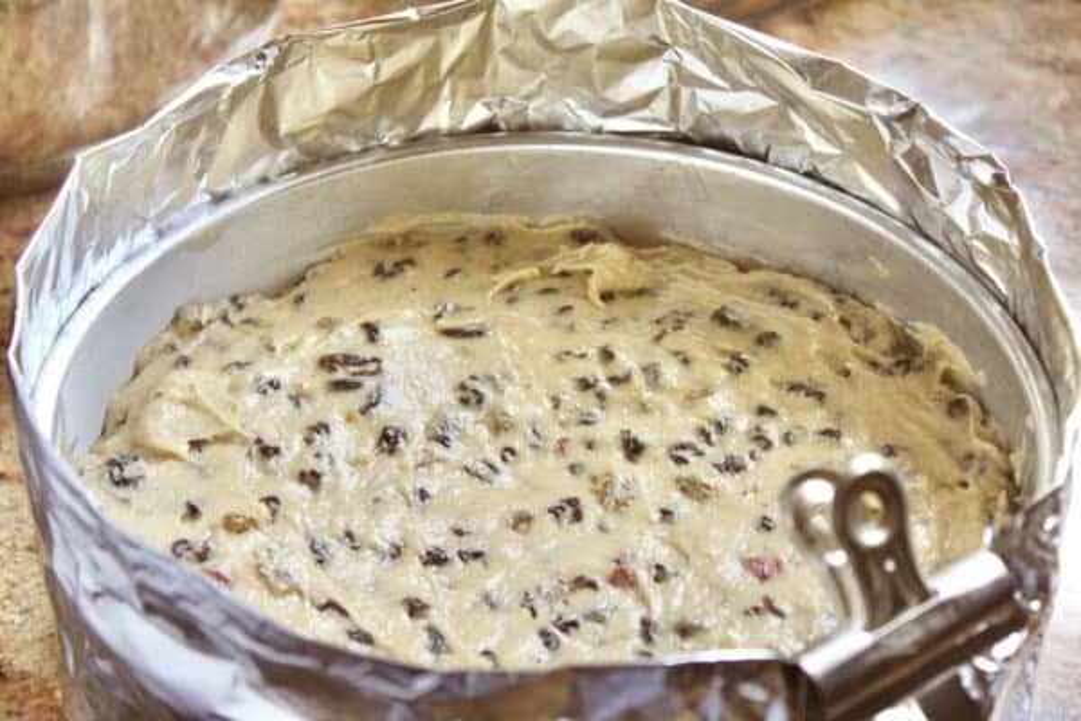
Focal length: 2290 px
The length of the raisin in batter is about 20.5 centimeters.
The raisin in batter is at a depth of 51.3 centimeters.
